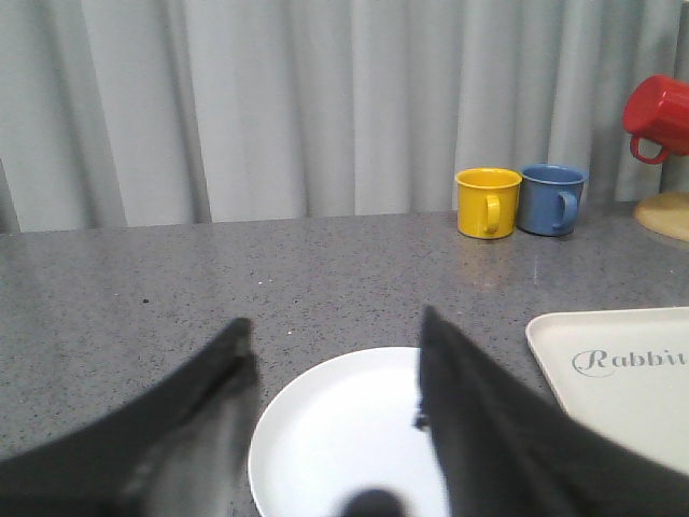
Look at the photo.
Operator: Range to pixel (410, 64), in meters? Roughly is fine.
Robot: 0.67
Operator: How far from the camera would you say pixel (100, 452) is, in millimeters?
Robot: 67
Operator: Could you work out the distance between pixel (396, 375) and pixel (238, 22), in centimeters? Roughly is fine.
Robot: 46
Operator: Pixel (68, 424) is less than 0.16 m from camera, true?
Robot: Nope.
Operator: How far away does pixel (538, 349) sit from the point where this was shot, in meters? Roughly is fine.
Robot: 0.43
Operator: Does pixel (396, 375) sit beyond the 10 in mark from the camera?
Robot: Yep.
